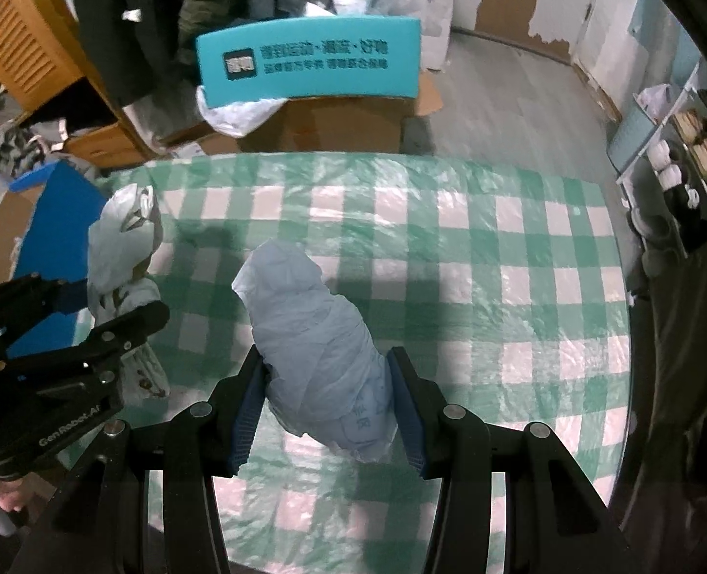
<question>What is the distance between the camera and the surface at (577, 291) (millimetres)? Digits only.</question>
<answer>232</answer>
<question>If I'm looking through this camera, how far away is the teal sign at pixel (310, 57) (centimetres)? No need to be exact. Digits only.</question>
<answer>34</answer>
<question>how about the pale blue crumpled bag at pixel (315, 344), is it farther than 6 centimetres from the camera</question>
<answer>Yep.</answer>
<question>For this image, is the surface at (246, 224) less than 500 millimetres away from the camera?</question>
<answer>Yep.</answer>
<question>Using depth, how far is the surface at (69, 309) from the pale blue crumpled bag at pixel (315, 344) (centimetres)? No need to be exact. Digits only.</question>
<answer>16</answer>
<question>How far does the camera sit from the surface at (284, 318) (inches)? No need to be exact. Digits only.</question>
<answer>4</answer>
